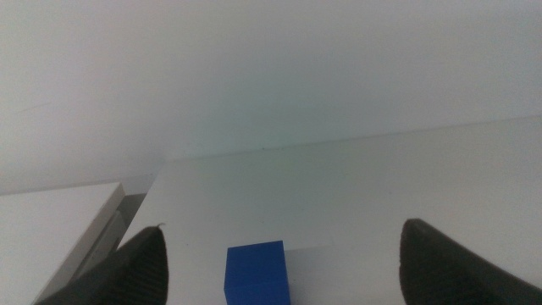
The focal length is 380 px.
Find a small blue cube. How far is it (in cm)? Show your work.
Pixel: (257, 276)
Opposite edges: (225, 279), (285, 272)
Apparent size = √((285 - 225)² + (279 - 272)²) = 60 px
True size ≈ 4.9 cm
Distance from the camera = focal length · true size / apparent size = 380 · 4.9 / 60 = 31.0 cm
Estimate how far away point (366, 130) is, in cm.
63.6
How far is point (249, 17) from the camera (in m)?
0.552
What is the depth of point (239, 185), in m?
0.557
